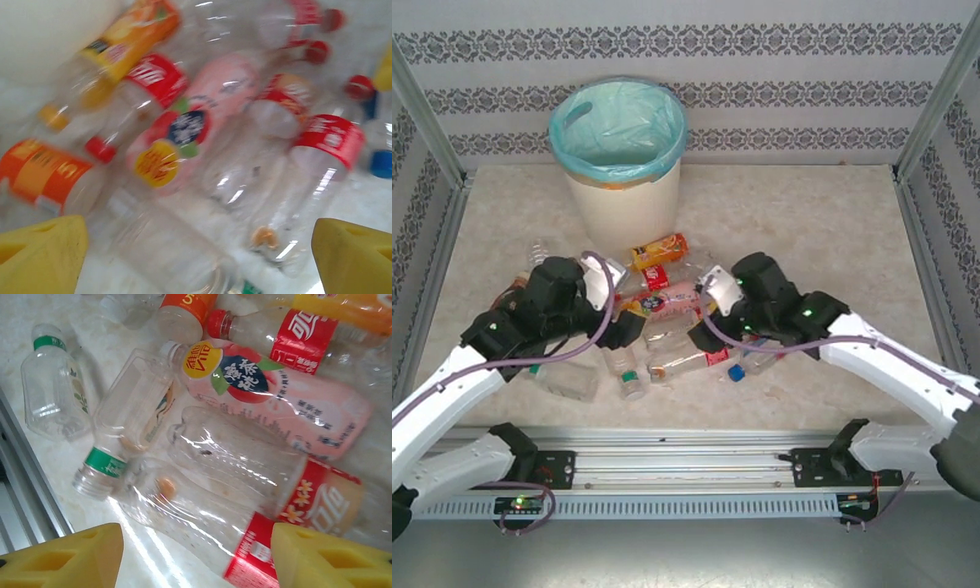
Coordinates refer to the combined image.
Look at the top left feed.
side-to-side offset of the pink-labelled bottle seen at (196, 126) from fingertips
Use metres.
Probably 0.004 m to the left.

What depth does the camera see the pink-labelled bottle seen at (196, 126) at, in metres?
Depth: 0.263 m.

